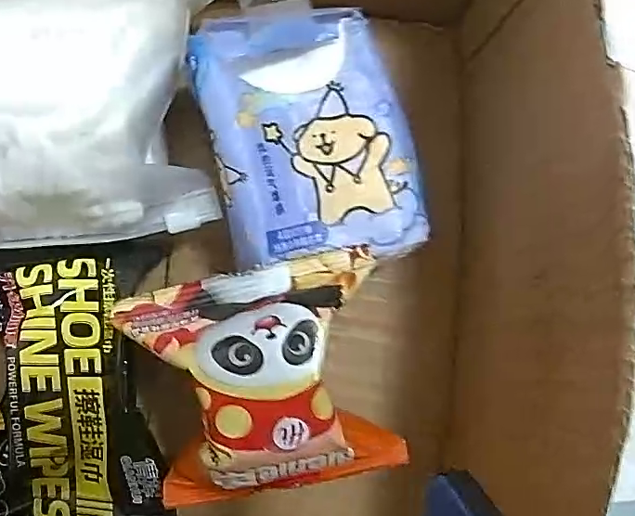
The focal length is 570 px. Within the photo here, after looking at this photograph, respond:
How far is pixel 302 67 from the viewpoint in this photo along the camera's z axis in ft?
0.693

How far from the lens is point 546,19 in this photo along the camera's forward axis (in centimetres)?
18.9

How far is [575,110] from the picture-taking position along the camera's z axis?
0.176 metres

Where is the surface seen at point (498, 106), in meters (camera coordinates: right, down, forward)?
(0.078, -0.064, 0.230)

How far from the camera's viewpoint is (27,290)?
202 millimetres

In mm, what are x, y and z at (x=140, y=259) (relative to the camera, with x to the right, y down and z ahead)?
(-68, 0, 217)

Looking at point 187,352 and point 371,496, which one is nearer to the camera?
point 187,352

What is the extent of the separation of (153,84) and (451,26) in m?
0.150

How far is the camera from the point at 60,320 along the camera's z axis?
0.661ft

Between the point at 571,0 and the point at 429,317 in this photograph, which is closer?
the point at 571,0

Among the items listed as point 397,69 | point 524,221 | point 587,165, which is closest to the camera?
point 587,165

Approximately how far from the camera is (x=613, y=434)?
141 mm

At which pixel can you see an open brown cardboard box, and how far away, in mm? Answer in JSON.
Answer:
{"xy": [531, 203], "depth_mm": 202}

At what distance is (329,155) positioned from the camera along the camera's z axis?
0.211m

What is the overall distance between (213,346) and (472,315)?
115 millimetres

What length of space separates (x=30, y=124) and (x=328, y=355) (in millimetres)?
144

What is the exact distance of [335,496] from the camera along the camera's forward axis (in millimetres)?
224

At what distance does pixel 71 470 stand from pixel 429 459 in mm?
148
